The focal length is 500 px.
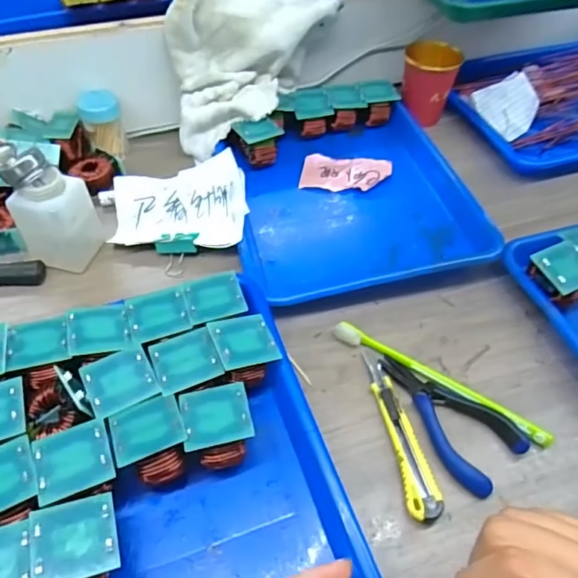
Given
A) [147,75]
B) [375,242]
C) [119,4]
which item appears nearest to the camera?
[375,242]

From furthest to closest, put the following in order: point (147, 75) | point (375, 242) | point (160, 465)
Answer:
point (147, 75) → point (375, 242) → point (160, 465)

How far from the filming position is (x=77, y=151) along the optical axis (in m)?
0.603

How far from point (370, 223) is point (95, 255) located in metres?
0.292

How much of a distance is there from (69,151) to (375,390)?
1.458 ft

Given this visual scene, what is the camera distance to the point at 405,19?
67.9 centimetres

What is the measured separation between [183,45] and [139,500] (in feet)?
1.580

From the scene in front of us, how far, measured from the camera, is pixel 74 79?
575mm

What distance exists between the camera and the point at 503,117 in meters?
0.636

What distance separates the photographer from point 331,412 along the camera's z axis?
16.00 inches

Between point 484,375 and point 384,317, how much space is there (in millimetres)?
99

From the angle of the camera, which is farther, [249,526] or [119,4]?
[119,4]

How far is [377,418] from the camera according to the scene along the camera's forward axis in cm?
40.0

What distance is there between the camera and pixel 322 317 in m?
0.472

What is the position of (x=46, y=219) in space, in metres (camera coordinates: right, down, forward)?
(-0.220, -0.063, 0.455)

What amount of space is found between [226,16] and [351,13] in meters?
0.175

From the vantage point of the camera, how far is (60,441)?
0.338 m

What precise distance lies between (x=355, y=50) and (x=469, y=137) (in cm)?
19.6

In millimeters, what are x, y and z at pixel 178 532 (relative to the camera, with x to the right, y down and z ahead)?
(-76, 166, 344)

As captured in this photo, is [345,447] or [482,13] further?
[482,13]

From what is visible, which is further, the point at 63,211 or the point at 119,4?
the point at 119,4

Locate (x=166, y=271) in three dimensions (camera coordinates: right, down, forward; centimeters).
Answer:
(-12.3, -1.8, 50.6)

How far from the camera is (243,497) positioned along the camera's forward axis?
35.8 cm
